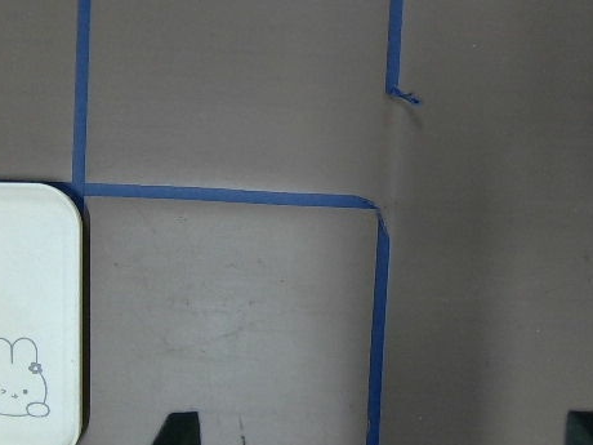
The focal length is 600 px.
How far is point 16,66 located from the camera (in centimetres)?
47.8

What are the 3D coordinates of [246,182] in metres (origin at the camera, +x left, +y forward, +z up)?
(0.038, 0.470, 0.031)

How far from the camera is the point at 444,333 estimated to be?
1.526 ft

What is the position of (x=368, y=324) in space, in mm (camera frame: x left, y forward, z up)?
(-57, 470, -80)

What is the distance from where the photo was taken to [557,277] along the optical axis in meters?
0.455

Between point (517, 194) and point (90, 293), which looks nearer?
point (517, 194)

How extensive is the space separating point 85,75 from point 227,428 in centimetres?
29.9

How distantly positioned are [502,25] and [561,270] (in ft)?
0.644

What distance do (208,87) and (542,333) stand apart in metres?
0.325

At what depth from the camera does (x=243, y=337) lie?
0.479 m

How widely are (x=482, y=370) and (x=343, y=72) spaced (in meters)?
0.258

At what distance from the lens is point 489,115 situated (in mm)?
450

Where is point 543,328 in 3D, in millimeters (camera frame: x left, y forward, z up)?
(-194, 459, -84)

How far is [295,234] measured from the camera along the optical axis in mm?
469

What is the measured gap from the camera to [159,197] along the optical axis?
0.476 meters

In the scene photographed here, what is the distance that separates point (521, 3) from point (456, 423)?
1.093ft

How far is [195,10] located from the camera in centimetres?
46.4

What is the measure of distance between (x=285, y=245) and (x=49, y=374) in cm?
21.4

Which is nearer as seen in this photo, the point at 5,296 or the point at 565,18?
the point at 565,18

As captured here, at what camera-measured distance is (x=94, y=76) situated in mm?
474
